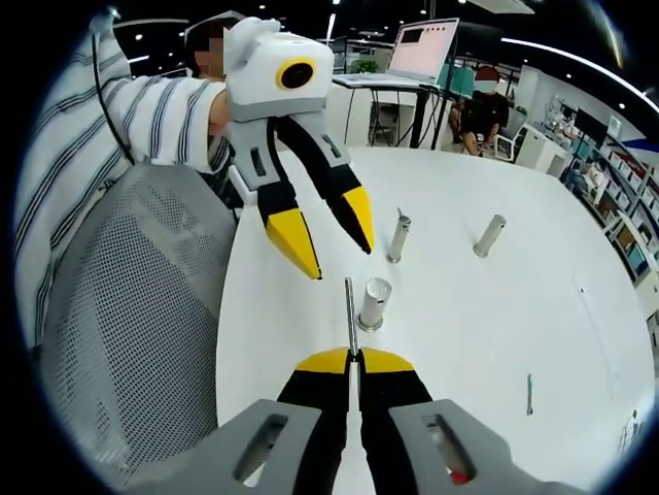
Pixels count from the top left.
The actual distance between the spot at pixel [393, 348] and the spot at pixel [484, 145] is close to 2.153 m.
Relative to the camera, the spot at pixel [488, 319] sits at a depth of 0.204 m.
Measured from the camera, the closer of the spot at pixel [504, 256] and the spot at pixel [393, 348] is the spot at pixel [393, 348].
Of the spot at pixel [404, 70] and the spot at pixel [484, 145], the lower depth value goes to the spot at pixel [404, 70].
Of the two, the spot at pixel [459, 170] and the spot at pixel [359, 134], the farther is the spot at pixel [359, 134].
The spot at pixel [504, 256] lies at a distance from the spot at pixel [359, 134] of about 1.836 m.
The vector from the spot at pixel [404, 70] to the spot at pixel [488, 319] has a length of 0.733 m.
